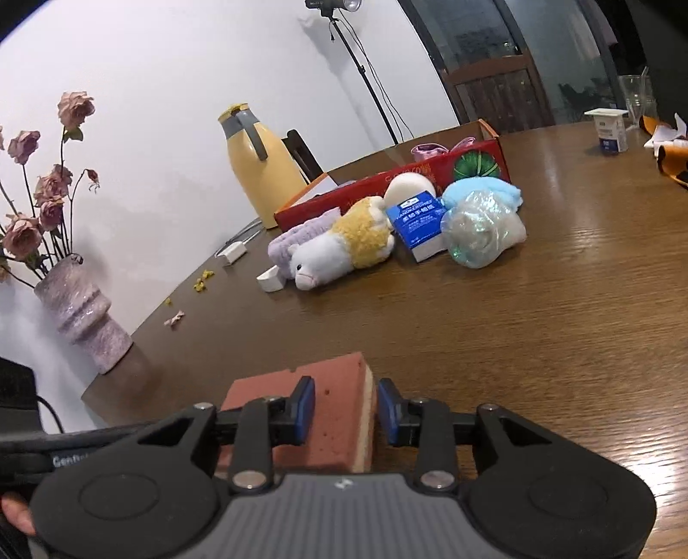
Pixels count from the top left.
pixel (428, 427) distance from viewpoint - 8.1 centimeters
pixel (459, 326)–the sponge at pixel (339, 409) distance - 10.9 centimeters
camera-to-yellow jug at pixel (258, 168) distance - 64.0 centimeters
